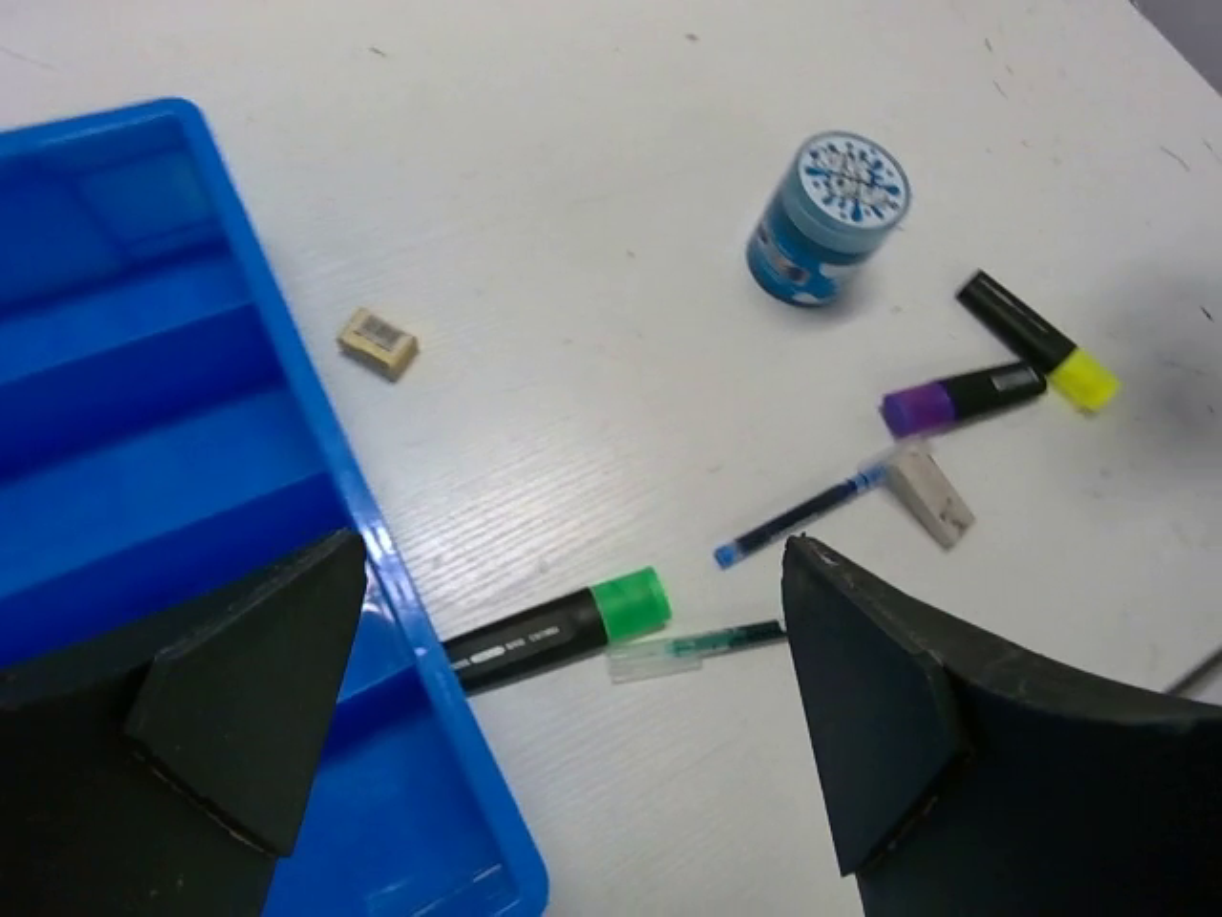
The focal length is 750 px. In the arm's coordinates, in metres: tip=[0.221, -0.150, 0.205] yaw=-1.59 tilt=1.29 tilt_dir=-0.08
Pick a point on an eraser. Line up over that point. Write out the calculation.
Eraser: pixel (379, 344)
Where the gripper would land: (498, 670)
Error right in the image ≈ -0.066 m
Error up in the image ≈ 0.152 m
Image right, in the arm's axes = (cos(yaw), sin(yaw)) = (cos(-1.59), sin(-1.59)) = (-0.019, -1.000)
Image up, in the arm's axes = (-sin(yaw), cos(yaw)) = (1.000, -0.019)
Move = error right * image right + error up * image up = -0.066 * (-0.019, -1.000) + 0.152 * (1.000, -0.019) = (0.153, 0.063) m
Target = tip + move = (0.221, -0.150) + (0.153, 0.063) = (0.374, -0.087) m
Distance to move = sqrt(0.153^2 + 0.063^2) = 0.165 m
Lined up before the move (within 0.02 m)? 0.165 >= 0.02, so no
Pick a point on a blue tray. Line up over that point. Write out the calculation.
Blue tray: pixel (176, 453)
Where the gripper would land: (498, 670)
Error right in the image ≈ -0.150 m
Error up in the image ≈ 0.092 m
Image right, in the arm's axes = (cos(yaw), sin(yaw)) = (cos(-1.59), sin(-1.59)) = (-0.019, -1.000)
Image up, in the arm's axes = (-sin(yaw), cos(yaw)) = (1.000, -0.019)
Move = error right * image right + error up * image up = -0.150 * (-0.019, -1.000) + 0.092 * (1.000, -0.019) = (0.095, 0.148) m
Target = tip + move = (0.221, -0.150) + (0.095, 0.148) = (0.316, -0.002) m
Distance to move = sqrt(0.095^2 + 0.148^2) = 0.176 m
Lined up before the move (within 0.02 m)? 0.176 >= 0.02, so no
